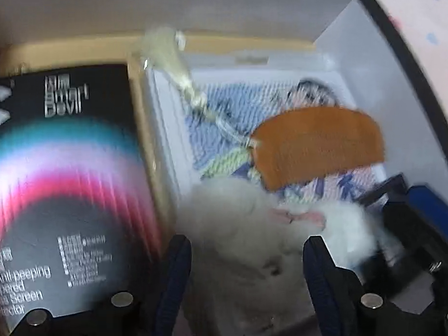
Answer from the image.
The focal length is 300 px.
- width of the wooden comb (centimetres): 5
